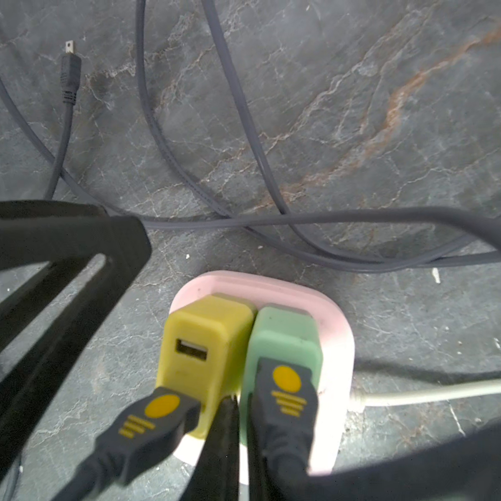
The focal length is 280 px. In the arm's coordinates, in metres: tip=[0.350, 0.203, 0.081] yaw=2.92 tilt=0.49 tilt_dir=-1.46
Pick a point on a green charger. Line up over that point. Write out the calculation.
Green charger: at (285, 340)
Where the gripper would land: (244, 409)
Error right in the picture ≈ 0.013 m
Error up in the picture ≈ 0.022 m
Picture right, in the arm's axes = (cos(yaw), sin(yaw)) = (cos(2.92), sin(2.92)) = (-0.976, 0.220)
Picture up, in the arm's axes = (-sin(yaw), cos(yaw)) = (-0.220, -0.976)
Move = error right × picture right + error up × picture up = 0.013 × (-0.976, 0.220) + 0.022 × (-0.220, -0.976) = (-0.018, -0.019) m
New position = tip + move = (0.350, 0.203) + (-0.018, -0.019) = (0.332, 0.184) m
Length of the move = √((-0.018)² + (-0.019)²) = 0.026 m
Already lined up (within 0.02 m)? 0.026 ≥ 0.02, so no
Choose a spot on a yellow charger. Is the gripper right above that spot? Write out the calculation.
Yellow charger: at (207, 329)
Where the gripper would land: (244, 409)
Error right in the picture ≈ -0.014 m
Error up in the picture ≈ 0.024 m
Picture right, in the arm's axes = (cos(yaw), sin(yaw)) = (cos(2.92), sin(2.92)) = (-0.976, 0.220)
Picture up, in the arm's axes = (-sin(yaw), cos(yaw)) = (-0.220, -0.976)
Move = error right × picture right + error up × picture up = -0.014 × (-0.976, 0.220) + 0.024 × (-0.220, -0.976) = (0.008, -0.027) m
New position = tip + move = (0.350, 0.203) + (0.008, -0.027) = (0.358, 0.176) m
Length of the move = √(0.008² + (-0.027)²) = 0.028 m
Lined up (within 0.02 m)? 0.028 ≥ 0.02, so no
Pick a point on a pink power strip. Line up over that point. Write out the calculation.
Pink power strip: at (263, 291)
Where the gripper would land: (244, 409)
Error right in the picture ≈ 0.002 m
Error up in the picture ≈ 0.031 m
Picture right, in the arm's axes = (cos(yaw), sin(yaw)) = (cos(2.92), sin(2.92)) = (-0.976, 0.220)
Picture up, in the arm's axes = (-sin(yaw), cos(yaw)) = (-0.220, -0.976)
Move = error right × picture right + error up × picture up = 0.002 × (-0.976, 0.220) + 0.031 × (-0.220, -0.976) = (-0.009, -0.030) m
New position = tip + move = (0.350, 0.203) + (-0.009, -0.030) = (0.341, 0.173) m
Length of the move = √((-0.009)² + (-0.030)²) = 0.031 m
Already lined up (within 0.02 m)? 0.031 ≥ 0.02, so no
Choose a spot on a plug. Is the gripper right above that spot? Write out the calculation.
Plug: at (71, 61)
Where the gripper would land: (244, 409)
Error right in the picture ≈ -0.125 m
Error up in the picture ≈ 0.162 m
Picture right, in the arm's axes = (cos(yaw), sin(yaw)) = (cos(2.92), sin(2.92)) = (-0.976, 0.220)
Picture up, in the arm's axes = (-sin(yaw), cos(yaw)) = (-0.220, -0.976)
Move = error right × picture right + error up × picture up = -0.125 × (-0.976, 0.220) + 0.162 × (-0.220, -0.976) = (0.086, -0.186) m
New position = tip + move = (0.350, 0.203) + (0.086, -0.186) = (0.436, 0.017) m
Length of the move = √(0.086² + (-0.186)²) = 0.205 m
Lined up (within 0.02 m)? 0.205 ≥ 0.02, so no
